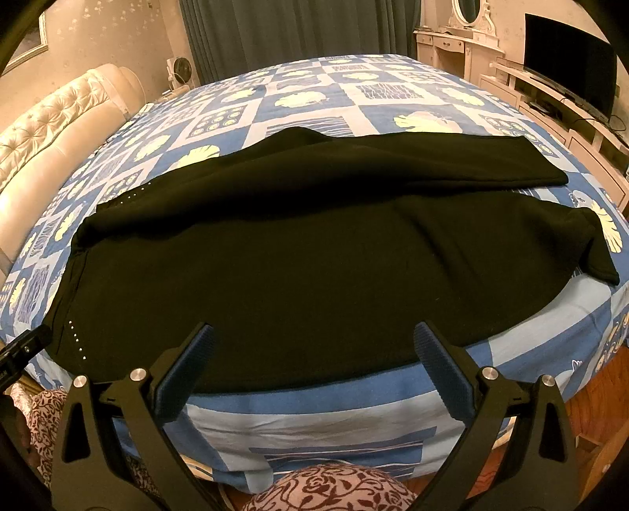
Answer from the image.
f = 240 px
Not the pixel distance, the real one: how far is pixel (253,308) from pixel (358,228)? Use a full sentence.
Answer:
Pixel (253,308) and pixel (358,228) sit about 11.1 cm from each other.
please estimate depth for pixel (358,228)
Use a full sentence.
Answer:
Seen from the camera, pixel (358,228) lies at a depth of 20.9 cm.
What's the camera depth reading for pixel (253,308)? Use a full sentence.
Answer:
Along the camera's viewing axis, pixel (253,308) is 17.5 cm out.
